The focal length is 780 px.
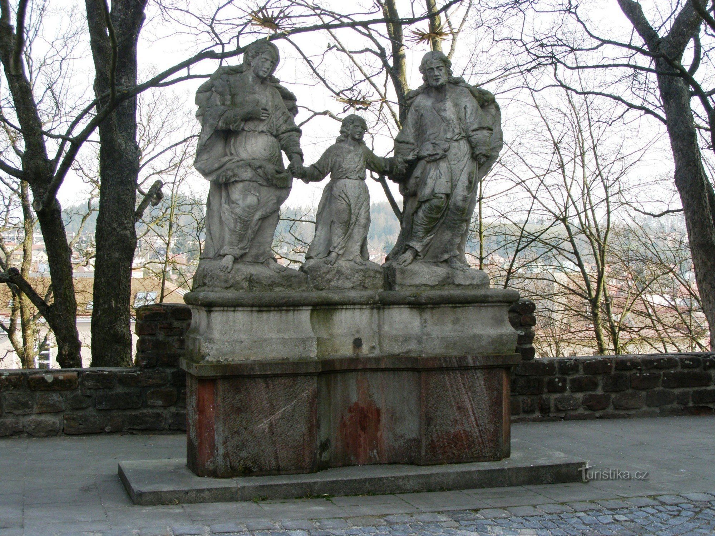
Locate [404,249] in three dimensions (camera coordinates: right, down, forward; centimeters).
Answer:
(36, -14, 602)

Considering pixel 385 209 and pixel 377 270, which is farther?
pixel 385 209

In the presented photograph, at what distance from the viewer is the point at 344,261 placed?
18.7ft

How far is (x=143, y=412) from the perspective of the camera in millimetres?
7578

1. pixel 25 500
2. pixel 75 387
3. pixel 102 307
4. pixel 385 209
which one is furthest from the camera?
pixel 385 209

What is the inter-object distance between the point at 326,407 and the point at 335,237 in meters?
1.23

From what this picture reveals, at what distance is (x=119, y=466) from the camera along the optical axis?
18.1 ft

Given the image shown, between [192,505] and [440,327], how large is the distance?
2.13m

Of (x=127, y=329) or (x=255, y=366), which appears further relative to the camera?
(x=127, y=329)

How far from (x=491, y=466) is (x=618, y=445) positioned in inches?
82.9

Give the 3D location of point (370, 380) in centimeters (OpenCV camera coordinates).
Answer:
(9, 82, 565)

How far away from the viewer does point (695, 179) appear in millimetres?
11008

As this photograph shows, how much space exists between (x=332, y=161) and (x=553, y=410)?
4.18m

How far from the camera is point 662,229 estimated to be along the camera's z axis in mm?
17906

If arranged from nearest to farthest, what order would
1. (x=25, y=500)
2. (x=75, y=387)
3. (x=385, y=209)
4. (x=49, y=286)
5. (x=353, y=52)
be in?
(x=25, y=500) < (x=75, y=387) < (x=353, y=52) < (x=49, y=286) < (x=385, y=209)

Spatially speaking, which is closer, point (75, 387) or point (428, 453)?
point (428, 453)

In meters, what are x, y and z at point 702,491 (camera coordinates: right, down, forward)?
(2.36, 1.53, 5.33)

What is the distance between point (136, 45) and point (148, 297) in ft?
31.0

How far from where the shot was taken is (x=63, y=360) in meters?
10.5

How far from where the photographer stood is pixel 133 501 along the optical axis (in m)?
4.88

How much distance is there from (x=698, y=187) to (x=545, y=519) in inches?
306

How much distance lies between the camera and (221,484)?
197 inches

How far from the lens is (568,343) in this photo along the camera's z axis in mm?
15242
